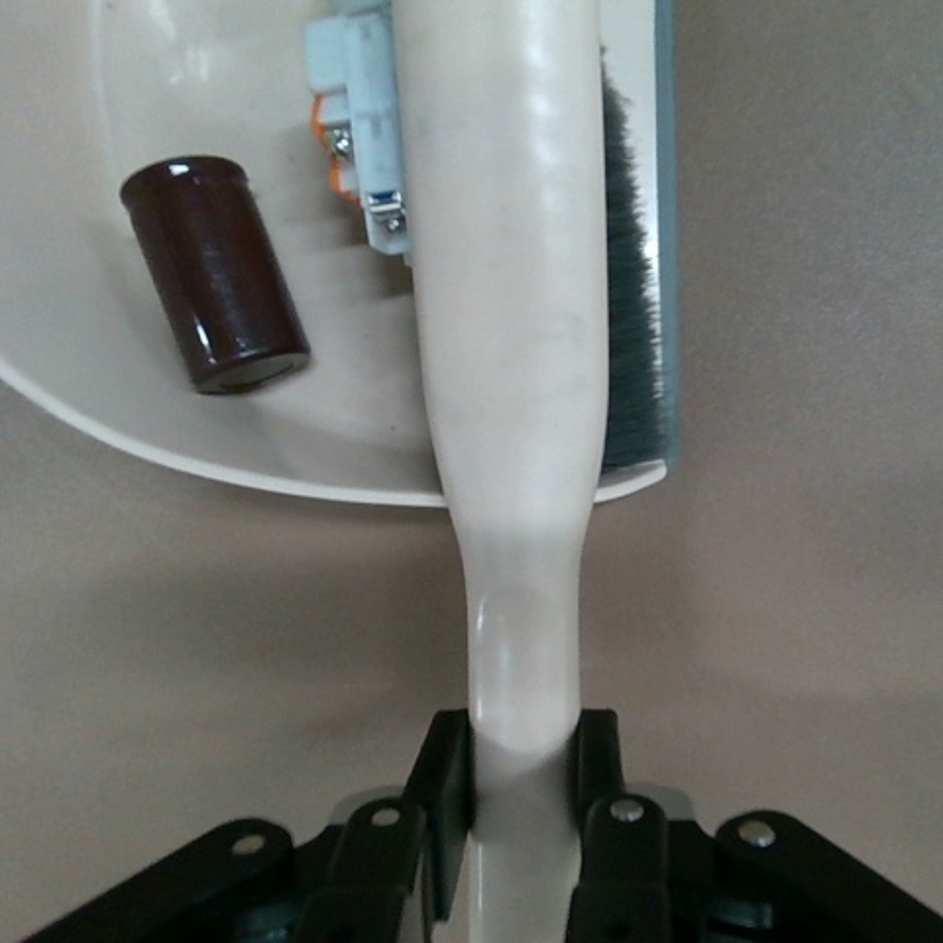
**If the photo were rotated 180 degrees, which side would the dark cylinder at (217, 276) end up on, left or right?**
Right

**Pushing the dark cylinder at (217, 276) from its left side in the image, would it travel toward the edge or the middle of the photo?**
The middle

